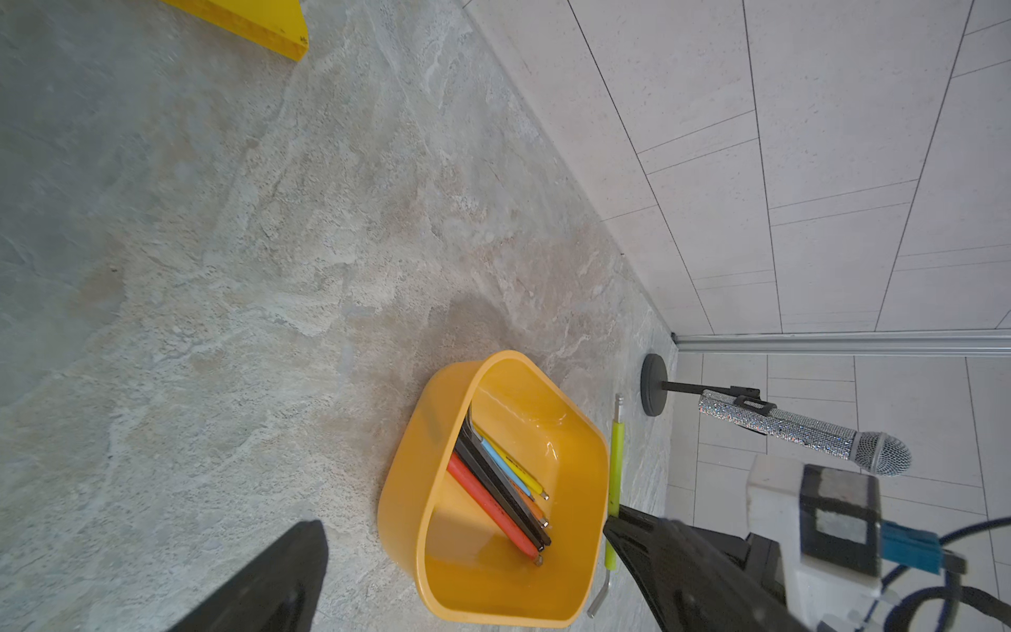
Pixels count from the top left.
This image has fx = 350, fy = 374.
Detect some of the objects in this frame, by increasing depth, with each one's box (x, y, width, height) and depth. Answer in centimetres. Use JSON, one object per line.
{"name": "red pen", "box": [447, 452, 95, 114], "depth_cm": 28.3}
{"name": "yellow plastic bin", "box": [378, 351, 231, 277], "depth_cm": 29.1}
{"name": "black microphone stand", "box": [640, 353, 121, 64], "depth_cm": 65.8}

